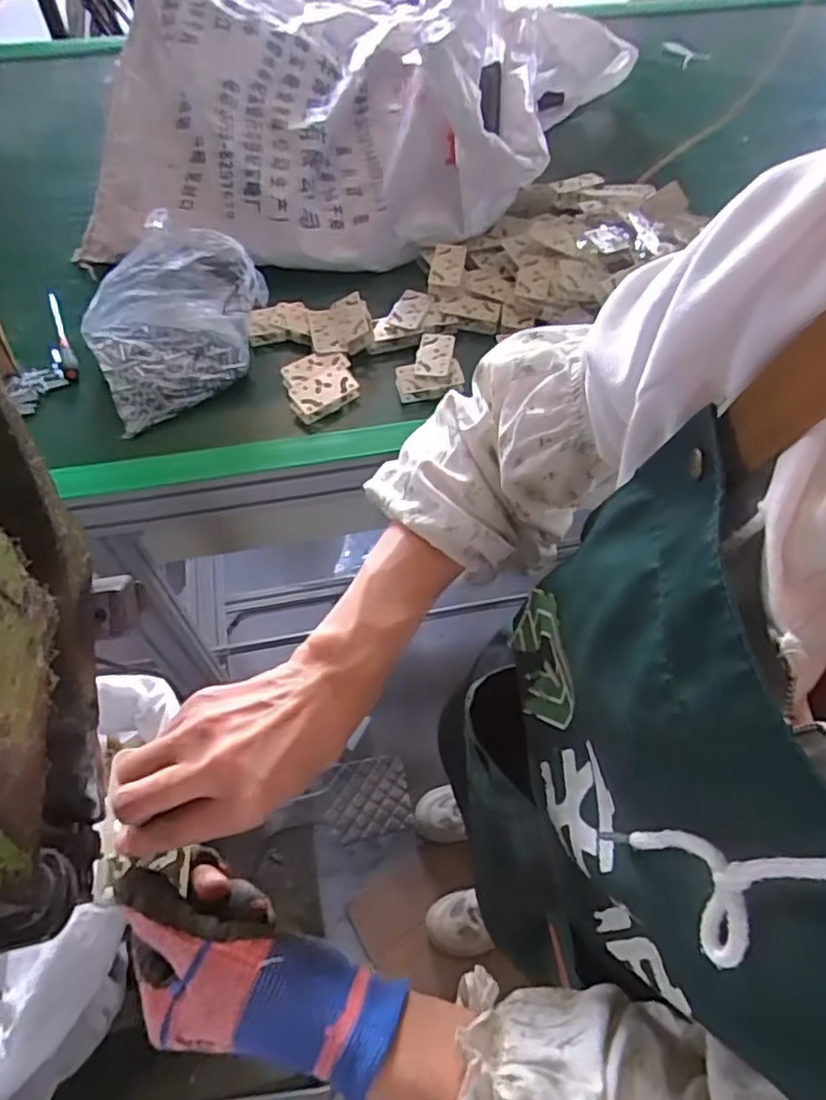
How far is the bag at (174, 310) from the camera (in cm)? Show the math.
Edge pixels: (92, 355), (260, 271)
Physical size ≈ 22.5 cm
Size in the image = √((260 - 92)² + (355 - 271)²) = 188 px
Focal length ≈ 660 px
Distance from the camera = focal length · physical size / size in the image = 660 · 22.5 / 188 = 79.0 cm
